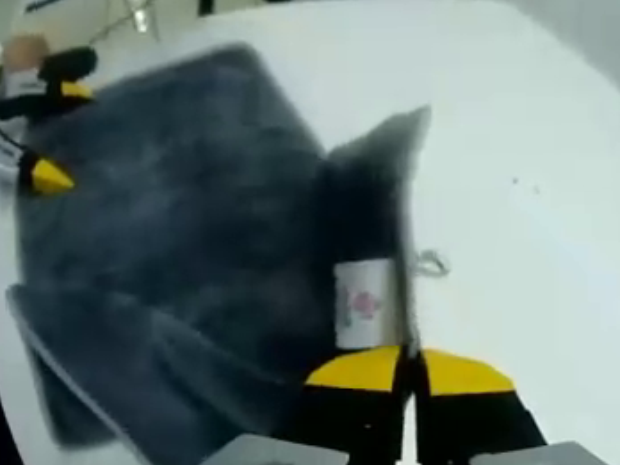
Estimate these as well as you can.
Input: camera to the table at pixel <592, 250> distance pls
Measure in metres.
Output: 0.357 m from the camera.
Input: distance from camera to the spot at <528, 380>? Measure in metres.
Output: Maybe 0.274 m.
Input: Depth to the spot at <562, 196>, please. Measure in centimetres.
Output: It's roughly 39.8 cm from the lens.
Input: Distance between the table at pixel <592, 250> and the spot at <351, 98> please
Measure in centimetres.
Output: Around 35.3 cm, point to point.
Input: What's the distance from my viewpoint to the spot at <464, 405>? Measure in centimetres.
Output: About 7.3 cm.
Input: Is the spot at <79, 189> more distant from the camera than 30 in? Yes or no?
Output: No
